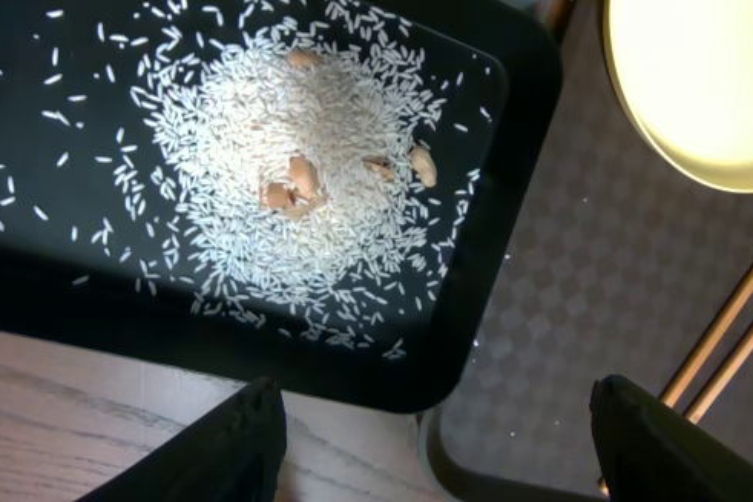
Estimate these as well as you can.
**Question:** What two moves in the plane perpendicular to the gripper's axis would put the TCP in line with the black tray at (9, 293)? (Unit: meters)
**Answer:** Left 0.18 meters; down 0.04 meters.

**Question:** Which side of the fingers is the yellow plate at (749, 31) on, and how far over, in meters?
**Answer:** Right 0.18 meters.

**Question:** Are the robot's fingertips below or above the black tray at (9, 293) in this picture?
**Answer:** Below.

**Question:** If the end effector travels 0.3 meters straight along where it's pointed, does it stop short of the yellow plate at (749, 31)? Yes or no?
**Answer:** No.

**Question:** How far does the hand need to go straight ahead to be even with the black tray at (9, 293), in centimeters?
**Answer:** About 10 centimeters.

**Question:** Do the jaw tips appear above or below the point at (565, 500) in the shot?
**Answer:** Above.

